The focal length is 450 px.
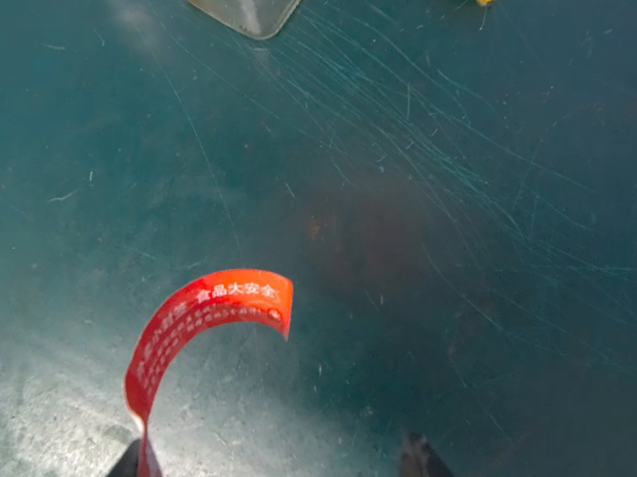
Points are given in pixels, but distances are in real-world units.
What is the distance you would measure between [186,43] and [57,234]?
0.328 feet

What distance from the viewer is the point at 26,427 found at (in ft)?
0.584

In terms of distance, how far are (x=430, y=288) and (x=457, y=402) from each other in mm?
40

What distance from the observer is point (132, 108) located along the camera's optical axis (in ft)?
0.644

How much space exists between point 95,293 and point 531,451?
0.179 meters

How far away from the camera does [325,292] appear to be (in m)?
0.186

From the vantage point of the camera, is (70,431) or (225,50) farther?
(225,50)

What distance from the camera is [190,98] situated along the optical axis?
0.646 ft

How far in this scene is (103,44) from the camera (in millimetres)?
201

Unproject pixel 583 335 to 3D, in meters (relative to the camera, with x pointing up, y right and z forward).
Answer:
(-0.033, 0.097, 0.184)

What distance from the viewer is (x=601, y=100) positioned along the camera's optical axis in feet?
0.644

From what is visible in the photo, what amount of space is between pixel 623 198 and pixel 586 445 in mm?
88

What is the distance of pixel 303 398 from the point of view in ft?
0.591

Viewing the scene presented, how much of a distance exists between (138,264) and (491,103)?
16.2 cm

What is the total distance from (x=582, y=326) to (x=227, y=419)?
0.455 ft

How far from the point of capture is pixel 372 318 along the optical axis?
18.4cm

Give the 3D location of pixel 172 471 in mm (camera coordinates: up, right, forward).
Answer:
(-84, -58, 176)

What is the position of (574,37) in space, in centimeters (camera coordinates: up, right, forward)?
(8.0, 10.6, 20.0)

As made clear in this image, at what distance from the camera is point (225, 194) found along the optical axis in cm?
19.1

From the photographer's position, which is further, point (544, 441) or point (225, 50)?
point (225, 50)
